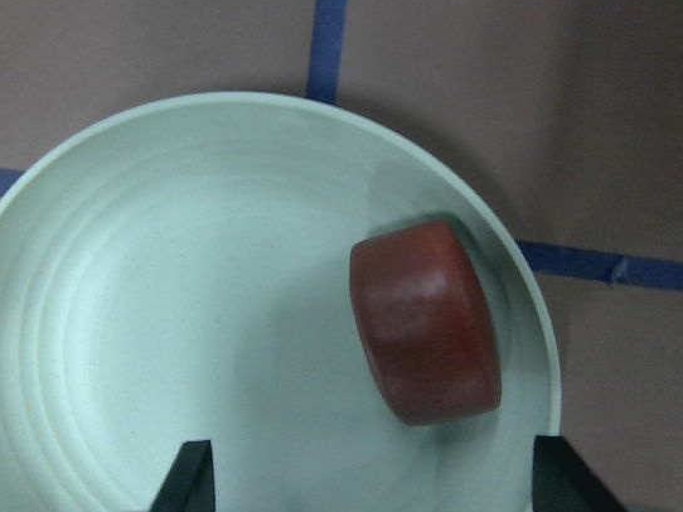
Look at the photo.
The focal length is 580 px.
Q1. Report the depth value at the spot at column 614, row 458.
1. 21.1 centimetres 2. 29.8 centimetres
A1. 1.

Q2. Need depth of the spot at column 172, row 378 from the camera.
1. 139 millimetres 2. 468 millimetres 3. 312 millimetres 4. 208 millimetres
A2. 4.

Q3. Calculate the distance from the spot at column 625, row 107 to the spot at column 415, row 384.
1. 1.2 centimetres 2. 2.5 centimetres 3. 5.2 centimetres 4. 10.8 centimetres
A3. 4.

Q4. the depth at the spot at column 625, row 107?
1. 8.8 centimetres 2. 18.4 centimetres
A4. 2.

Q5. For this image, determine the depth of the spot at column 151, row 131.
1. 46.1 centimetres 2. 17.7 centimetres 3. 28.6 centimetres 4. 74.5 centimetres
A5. 2.

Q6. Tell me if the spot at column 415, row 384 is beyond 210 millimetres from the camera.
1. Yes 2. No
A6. 2.

